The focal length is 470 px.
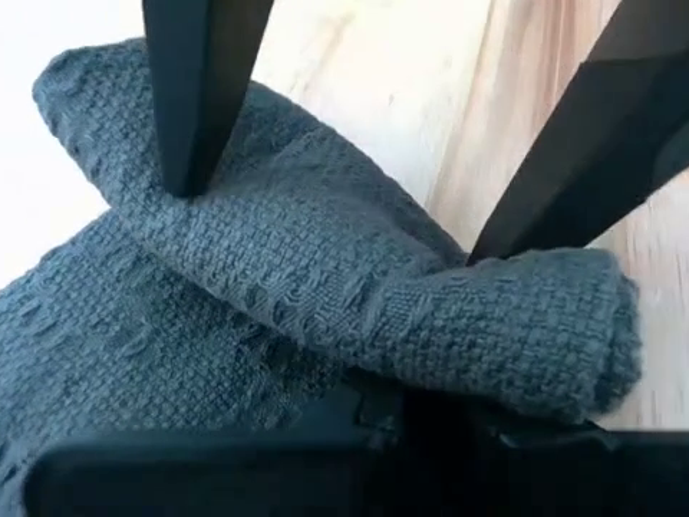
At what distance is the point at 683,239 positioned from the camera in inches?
5.68

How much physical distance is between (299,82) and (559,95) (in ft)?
0.334

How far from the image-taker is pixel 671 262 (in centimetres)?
14.0

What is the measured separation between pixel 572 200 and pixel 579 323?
0.082 ft

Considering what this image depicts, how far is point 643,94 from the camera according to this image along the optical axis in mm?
69

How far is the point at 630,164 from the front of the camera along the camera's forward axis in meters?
0.073

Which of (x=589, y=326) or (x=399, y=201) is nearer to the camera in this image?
(x=589, y=326)

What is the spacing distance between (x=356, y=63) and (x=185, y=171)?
12.0cm

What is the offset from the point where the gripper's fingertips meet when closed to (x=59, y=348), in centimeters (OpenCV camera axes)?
(-8.5, 0.1, 0.6)

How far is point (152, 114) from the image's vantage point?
0.306ft

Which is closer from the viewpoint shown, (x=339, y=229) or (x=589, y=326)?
(x=589, y=326)

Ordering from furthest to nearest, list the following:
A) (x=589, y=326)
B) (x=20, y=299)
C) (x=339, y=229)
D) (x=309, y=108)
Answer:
(x=309, y=108) > (x=20, y=299) > (x=339, y=229) > (x=589, y=326)

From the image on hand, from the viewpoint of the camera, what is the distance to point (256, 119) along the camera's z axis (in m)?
0.106

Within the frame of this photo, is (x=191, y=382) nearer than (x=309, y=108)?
Yes

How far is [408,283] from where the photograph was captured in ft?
0.259

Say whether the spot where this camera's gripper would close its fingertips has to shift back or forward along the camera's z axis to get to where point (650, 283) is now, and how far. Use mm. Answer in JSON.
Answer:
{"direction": "forward", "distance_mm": 27}

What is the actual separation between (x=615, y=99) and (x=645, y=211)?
92mm

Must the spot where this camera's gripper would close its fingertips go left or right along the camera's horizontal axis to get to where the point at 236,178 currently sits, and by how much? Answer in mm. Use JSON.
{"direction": "left", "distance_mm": 39}

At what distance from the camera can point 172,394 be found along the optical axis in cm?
10.6

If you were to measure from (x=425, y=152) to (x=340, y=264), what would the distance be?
0.092 meters

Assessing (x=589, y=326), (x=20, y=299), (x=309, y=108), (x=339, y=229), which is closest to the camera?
(x=589, y=326)

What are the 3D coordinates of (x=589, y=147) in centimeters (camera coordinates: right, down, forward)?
(4.2, -1.9, 7.6)

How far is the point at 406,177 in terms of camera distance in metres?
0.157

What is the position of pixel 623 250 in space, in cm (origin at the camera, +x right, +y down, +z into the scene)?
(8.9, -0.3, 14.2)

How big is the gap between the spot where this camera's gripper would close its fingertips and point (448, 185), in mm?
67

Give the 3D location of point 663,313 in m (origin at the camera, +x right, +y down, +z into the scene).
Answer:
(0.095, 0.016, 0.131)

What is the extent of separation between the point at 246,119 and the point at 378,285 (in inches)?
2.04
